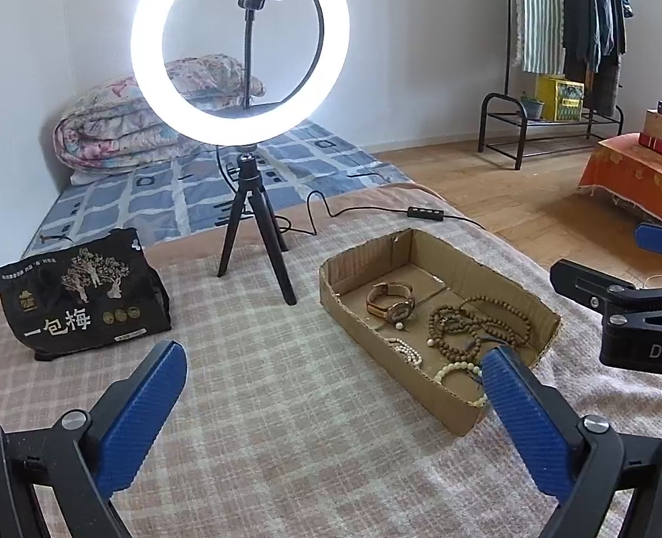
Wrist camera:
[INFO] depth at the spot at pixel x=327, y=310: 45.6 cm.
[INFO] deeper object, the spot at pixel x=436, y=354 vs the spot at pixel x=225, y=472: The spot at pixel x=436, y=354.
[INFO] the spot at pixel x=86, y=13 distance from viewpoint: 97.0 cm.
